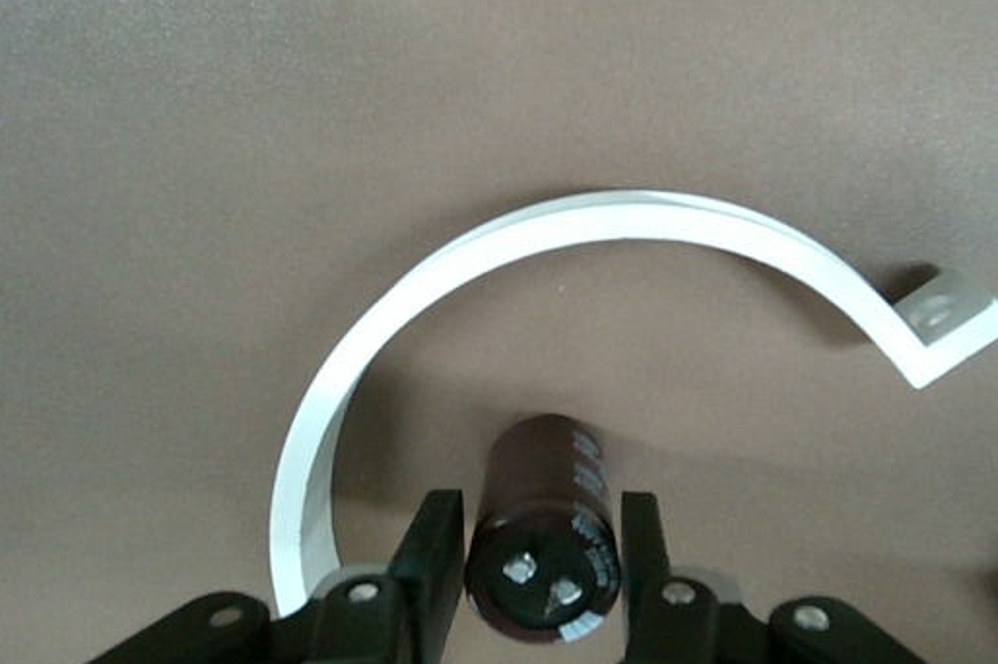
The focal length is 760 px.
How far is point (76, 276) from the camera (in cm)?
17.1
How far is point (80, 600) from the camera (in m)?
0.189
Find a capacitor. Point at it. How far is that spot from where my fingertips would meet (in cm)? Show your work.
Where the fingertips would meet: pixel (539, 564), depth ≈ 16.4 cm
Capacitor: pixel (544, 564), depth ≈ 14.0 cm
Ahead = object depth - fingertip depth = 14.0 - 16.4 = -2.4 cm
Right of the fingertips ≈ 0.2 cm
Down from the fingertips ≈ -0.9 cm
Distance = √(ahead² + right² + down²) = √((-2.4)² + 0.2² + (-0.9)²) = 2.6 cm
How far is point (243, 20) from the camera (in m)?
0.161
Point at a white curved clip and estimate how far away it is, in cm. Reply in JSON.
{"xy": [950, 319], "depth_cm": 16.0}
